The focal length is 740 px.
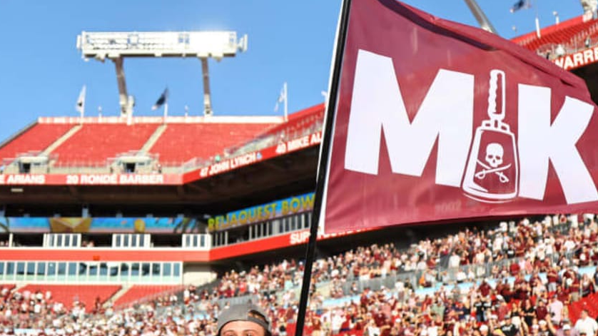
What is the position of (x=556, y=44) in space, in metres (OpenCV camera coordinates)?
(13.61, -6.51, 38.56)

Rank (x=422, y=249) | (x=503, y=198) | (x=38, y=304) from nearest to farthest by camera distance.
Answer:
(x=503, y=198) → (x=422, y=249) → (x=38, y=304)

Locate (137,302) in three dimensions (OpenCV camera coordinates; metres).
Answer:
(-9.65, 8.10, 45.09)

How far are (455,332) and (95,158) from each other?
47.0 meters

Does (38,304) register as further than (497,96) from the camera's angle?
Yes

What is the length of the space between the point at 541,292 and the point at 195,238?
38237 millimetres

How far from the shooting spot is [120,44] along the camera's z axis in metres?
67.4

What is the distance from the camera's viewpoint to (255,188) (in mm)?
51950

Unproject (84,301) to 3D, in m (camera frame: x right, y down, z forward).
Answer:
(-14.74, 9.22, 52.11)

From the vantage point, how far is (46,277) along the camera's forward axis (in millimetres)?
55399

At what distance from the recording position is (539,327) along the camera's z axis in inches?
638

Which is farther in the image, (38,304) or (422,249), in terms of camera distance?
(38,304)

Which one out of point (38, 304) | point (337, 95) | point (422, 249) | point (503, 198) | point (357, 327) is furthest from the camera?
point (38, 304)

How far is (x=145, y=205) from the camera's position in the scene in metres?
57.2

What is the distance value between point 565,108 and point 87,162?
56.5m

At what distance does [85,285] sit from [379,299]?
111 feet

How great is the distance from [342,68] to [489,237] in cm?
2584

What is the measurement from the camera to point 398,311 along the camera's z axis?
23.6 m

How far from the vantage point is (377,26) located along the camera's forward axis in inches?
192

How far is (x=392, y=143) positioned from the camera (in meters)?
4.96

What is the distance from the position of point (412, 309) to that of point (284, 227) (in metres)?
26.1

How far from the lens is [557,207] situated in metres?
5.43

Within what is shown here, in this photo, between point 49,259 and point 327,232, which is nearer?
point 327,232
